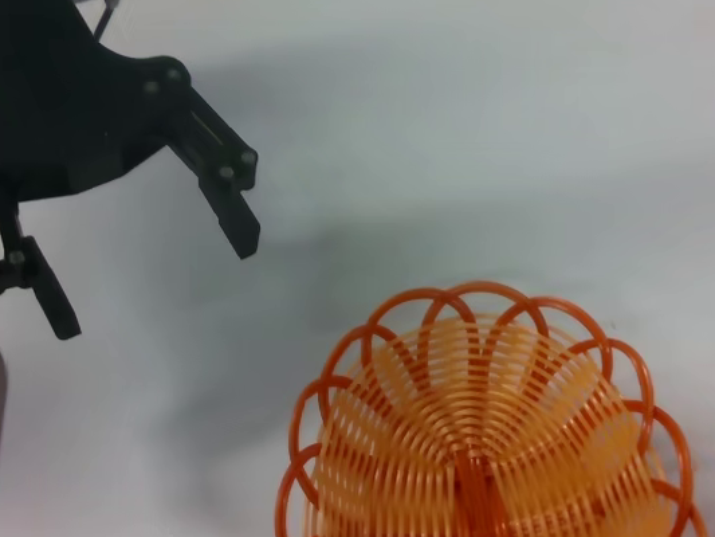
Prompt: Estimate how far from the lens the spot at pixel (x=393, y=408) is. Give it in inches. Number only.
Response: 11.6

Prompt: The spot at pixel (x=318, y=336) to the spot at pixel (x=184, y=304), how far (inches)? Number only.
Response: 2.6

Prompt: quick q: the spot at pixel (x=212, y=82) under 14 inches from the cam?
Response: No.

